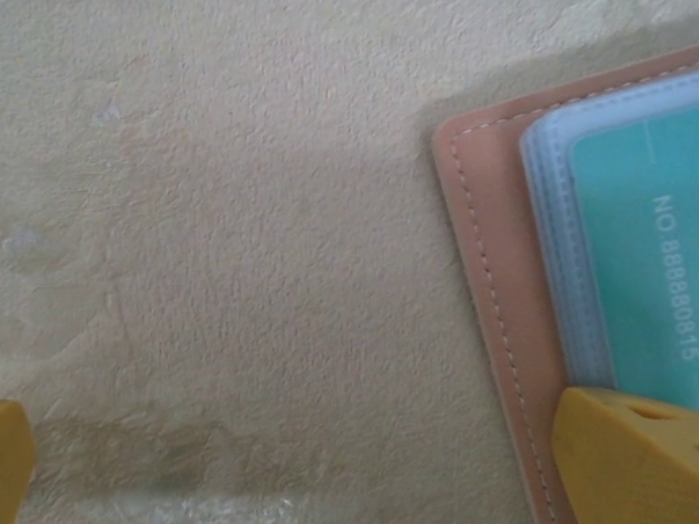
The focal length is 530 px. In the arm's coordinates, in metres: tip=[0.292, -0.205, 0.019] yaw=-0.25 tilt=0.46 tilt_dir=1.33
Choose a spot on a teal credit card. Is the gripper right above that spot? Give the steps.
Teal credit card: at (646, 176)
Spot straight below the gripper: (286, 408)
Gap right in the image: about 0.056 m
Gap up in the image: about 0.042 m
Image right, in the arm's axes = (cos(yaw), sin(yaw)) = (cos(-0.25), sin(-0.25)) = (0.969, -0.247)
Image up, in the arm's axes = (-sin(yaw), cos(yaw)) = (0.247, 0.969)
Move = gap right * image right + gap up * image up = 0.056 * (0.969, -0.247) + 0.042 * (0.247, 0.969) = (0.065, 0.027) m
New position = tip + move = (0.292, -0.205) + (0.065, 0.027) = (0.357, -0.178) m
Distance to move = sqrt(0.065^2 + 0.027^2) = 0.070 m
Lined up (within 0.02 m)? 0.070 >= 0.02, so no
